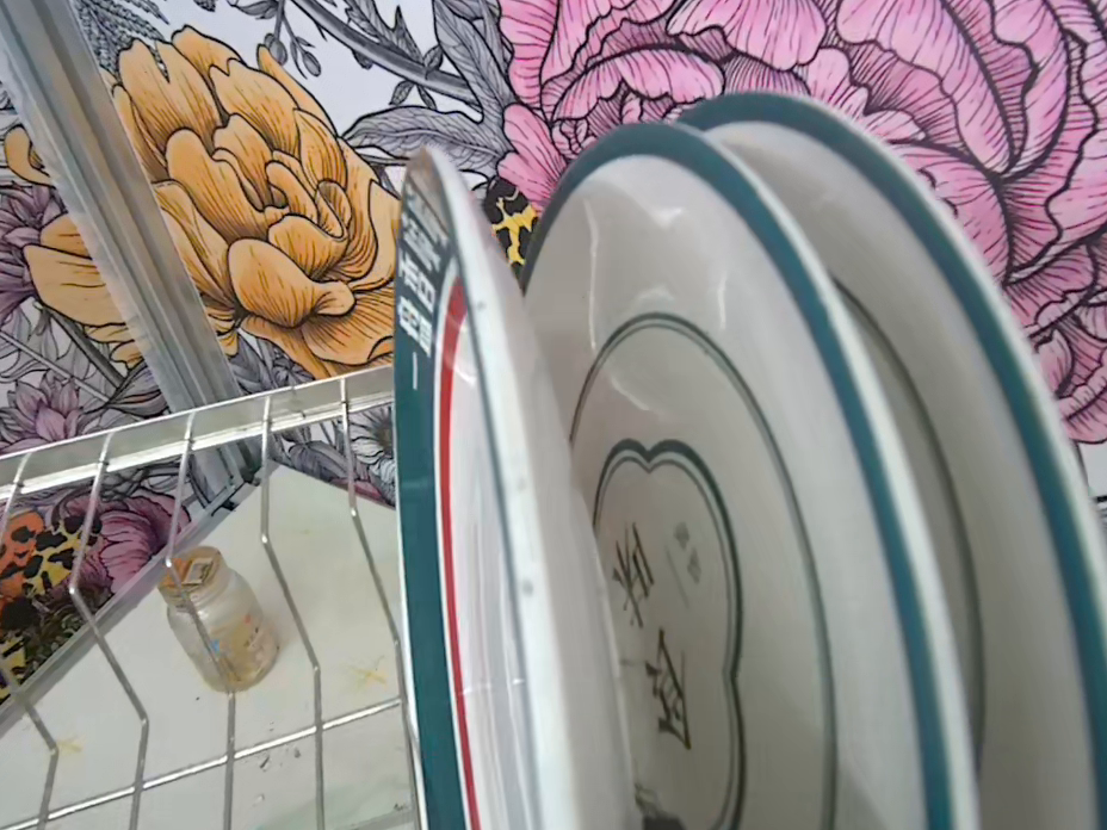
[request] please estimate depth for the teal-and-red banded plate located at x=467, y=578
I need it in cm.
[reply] Around 17.9 centimetres
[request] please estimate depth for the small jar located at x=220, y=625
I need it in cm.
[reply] Around 49.4 centimetres
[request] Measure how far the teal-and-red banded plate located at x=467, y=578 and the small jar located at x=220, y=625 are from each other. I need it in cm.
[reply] Around 39.0 centimetres
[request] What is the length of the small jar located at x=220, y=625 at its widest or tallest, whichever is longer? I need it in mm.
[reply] Around 98 millimetres
